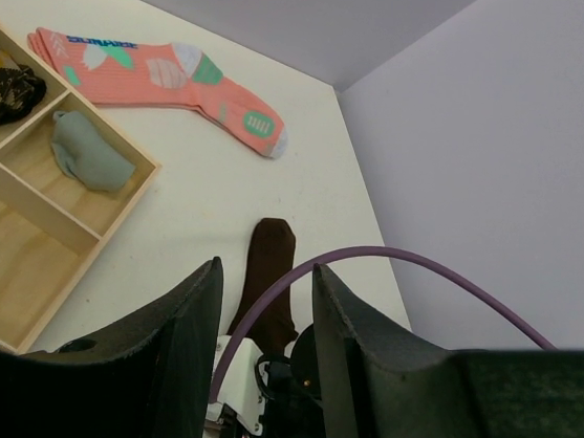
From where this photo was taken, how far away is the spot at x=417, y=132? Around 33 inches
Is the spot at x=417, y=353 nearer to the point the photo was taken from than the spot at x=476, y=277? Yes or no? Yes
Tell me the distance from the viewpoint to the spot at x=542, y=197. Around 28 inches
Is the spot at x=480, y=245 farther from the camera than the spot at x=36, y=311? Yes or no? Yes
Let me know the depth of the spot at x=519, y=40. Around 29 inches
